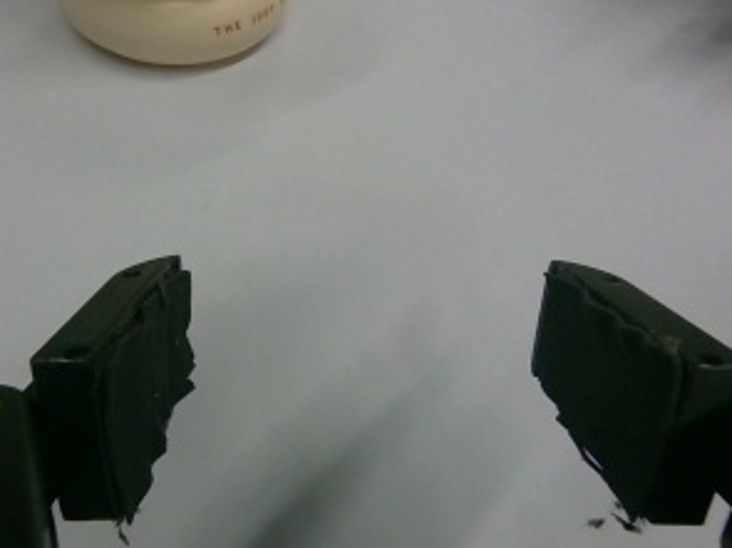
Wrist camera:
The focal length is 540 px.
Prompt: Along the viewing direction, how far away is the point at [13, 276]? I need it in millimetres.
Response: 161

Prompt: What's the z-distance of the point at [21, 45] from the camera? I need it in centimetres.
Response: 21.8

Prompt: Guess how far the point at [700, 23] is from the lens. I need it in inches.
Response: 12.6

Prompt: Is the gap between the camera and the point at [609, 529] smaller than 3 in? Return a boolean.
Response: false

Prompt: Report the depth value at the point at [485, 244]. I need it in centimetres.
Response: 20.5

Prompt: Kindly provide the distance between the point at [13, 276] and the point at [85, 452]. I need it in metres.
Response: 0.124

